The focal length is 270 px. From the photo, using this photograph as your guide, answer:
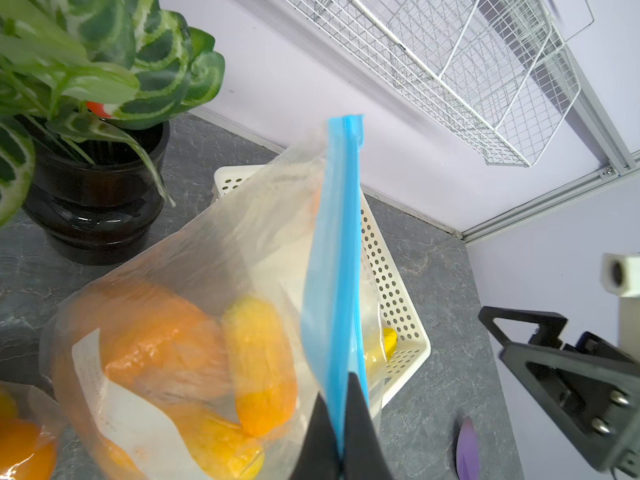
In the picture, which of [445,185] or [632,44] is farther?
[445,185]

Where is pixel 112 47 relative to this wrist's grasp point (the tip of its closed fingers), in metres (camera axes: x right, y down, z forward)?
(-0.097, -0.129, 0.027)

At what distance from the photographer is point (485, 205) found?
753 mm

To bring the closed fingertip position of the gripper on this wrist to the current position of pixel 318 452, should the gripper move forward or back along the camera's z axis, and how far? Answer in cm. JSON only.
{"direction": "back", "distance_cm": 3.2}

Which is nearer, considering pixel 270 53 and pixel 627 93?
pixel 270 53

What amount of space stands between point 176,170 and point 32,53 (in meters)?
0.326

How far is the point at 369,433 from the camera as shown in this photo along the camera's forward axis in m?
0.068

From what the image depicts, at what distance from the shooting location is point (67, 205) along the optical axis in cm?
22.9

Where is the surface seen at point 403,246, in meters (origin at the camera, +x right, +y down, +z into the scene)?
(0.205, 0.015, 0.645)

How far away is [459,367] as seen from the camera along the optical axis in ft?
1.965

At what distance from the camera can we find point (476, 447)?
524 mm

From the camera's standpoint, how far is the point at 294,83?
1.461 feet

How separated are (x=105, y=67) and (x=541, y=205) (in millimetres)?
927

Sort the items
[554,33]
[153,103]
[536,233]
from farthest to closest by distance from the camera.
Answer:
[536,233] > [554,33] > [153,103]

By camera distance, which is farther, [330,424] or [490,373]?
[490,373]

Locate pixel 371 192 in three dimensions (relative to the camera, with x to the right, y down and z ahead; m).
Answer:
(0.130, -0.111, 0.662)

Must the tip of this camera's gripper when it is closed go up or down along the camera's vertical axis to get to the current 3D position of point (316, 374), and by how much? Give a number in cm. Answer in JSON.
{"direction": "up", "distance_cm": 2.1}

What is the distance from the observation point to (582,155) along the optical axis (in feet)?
1.927

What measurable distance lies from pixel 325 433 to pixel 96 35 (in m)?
0.168

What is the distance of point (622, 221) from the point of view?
591 millimetres

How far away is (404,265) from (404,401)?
0.859ft

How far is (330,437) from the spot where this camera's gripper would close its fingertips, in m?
0.028

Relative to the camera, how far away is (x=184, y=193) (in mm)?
396

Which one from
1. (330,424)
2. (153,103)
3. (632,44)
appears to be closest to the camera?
(330,424)

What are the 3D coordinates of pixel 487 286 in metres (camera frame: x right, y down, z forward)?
(0.505, 0.131, 0.788)

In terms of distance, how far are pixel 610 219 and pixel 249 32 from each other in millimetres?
857
